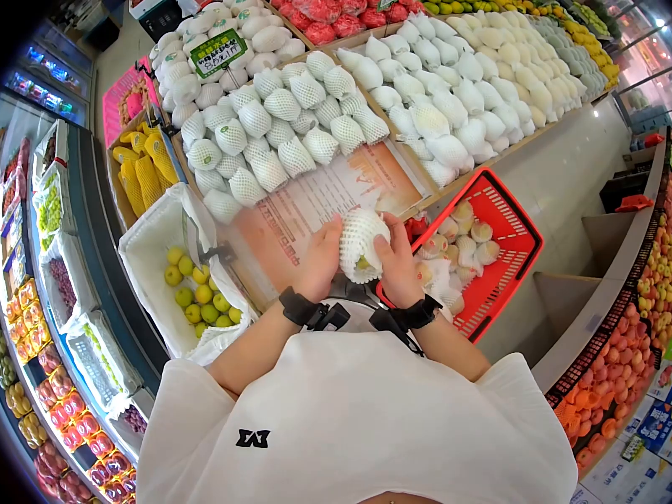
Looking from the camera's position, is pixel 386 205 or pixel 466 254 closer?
pixel 386 205

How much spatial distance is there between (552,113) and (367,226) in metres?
0.978

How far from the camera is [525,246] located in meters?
0.677

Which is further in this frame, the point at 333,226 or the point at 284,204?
the point at 284,204

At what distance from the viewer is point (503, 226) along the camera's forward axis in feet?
2.329

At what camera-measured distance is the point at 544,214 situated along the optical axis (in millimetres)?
1494

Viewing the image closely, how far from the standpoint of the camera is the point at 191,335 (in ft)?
2.243

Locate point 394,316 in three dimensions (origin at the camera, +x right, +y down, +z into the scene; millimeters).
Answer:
(86, 95, 368)

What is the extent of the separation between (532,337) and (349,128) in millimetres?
1859

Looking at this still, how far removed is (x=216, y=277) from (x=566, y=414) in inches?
51.07

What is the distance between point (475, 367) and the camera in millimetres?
324

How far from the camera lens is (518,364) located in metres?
0.263

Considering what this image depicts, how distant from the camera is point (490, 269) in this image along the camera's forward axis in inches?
30.11

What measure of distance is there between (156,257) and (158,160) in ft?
0.985

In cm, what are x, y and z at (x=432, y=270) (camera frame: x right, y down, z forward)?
(28.5, 5.5, 72.8)

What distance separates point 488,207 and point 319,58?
2.252ft

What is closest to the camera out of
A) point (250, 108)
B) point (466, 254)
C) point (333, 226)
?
point (333, 226)

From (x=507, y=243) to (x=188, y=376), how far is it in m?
0.916

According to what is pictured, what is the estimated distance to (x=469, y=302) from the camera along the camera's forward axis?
728mm

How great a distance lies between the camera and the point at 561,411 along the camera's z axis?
56.3 cm

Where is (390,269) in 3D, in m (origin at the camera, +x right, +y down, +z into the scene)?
(0.072, 0.024, 0.335)

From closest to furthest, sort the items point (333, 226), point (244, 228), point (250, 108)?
1. point (333, 226)
2. point (250, 108)
3. point (244, 228)
